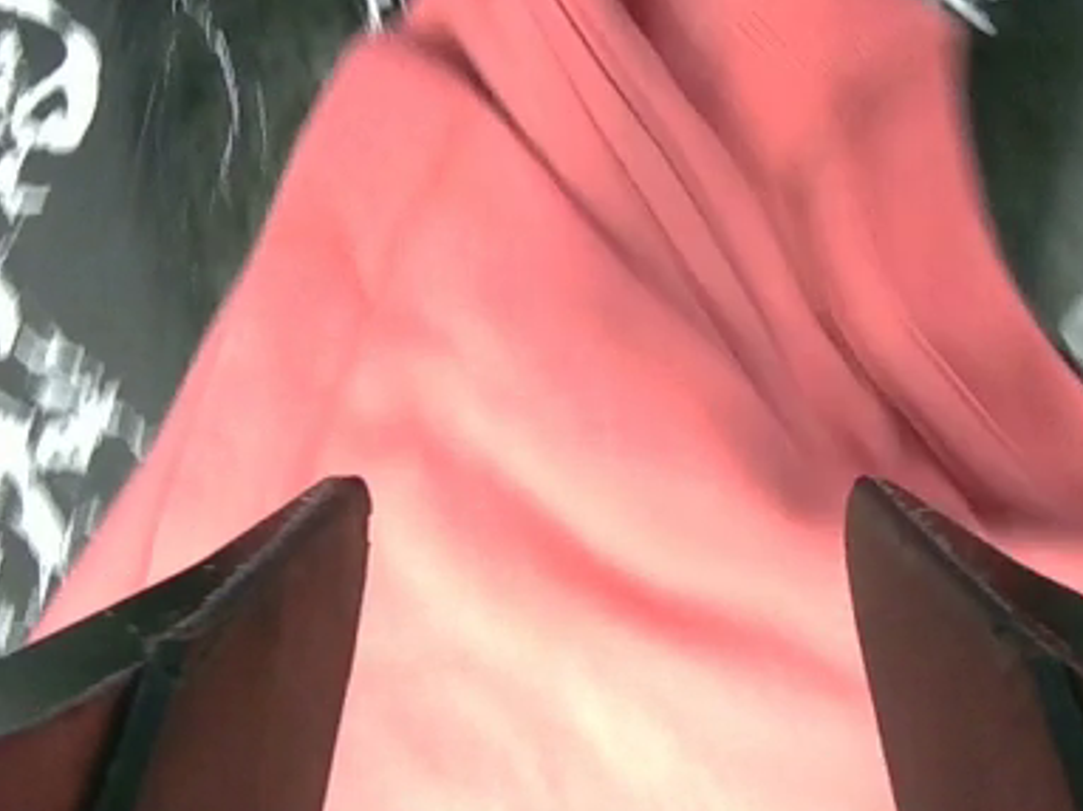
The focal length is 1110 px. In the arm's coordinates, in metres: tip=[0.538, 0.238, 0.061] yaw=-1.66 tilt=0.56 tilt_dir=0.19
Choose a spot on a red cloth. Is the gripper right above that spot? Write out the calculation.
Red cloth: pixel (626, 267)
Spot straight below the gripper: (643, 407)
Error right in the picture ≈ -0.003 m
Error up in the picture ≈ 0.023 m
Picture right, in the arm's axes = (cos(yaw), sin(yaw)) = (cos(-1.66), sin(-1.66)) = (-0.089, -0.996)
Picture up, in the arm's axes = (-sin(yaw), cos(yaw)) = (0.996, -0.089)
Move = error right × picture right + error up × picture up = -0.003 × (-0.089, -0.996) + 0.023 × (0.996, -0.089) = (0.023, 0.001) m
Target = tip + move = (0.538, 0.238) + (0.023, 0.001) = (0.561, 0.239) m
Length of the move = √(0.023² + 0.001²) = 0.023 m
Lined up (within 0.02 m)? 0.023 ≥ 0.02, so no
